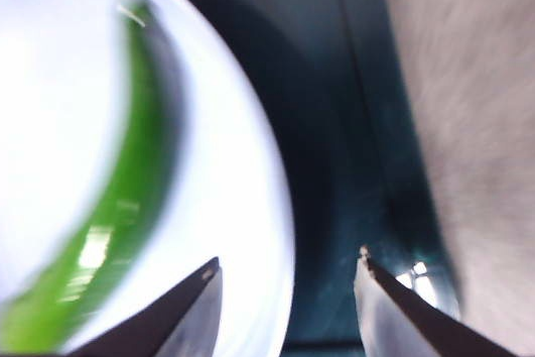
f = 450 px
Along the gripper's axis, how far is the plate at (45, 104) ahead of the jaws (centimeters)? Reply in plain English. Close to 10.6 cm.
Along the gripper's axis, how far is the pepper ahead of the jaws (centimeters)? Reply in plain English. Close to 5.1 cm.
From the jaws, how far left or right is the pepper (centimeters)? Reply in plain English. Roughly 10.6 cm to the left for the pepper.
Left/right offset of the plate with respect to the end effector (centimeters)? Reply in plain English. Estimate: 11.3 cm to the left.
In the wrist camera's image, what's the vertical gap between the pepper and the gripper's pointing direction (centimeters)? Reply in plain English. Estimate: 5.1 cm down.
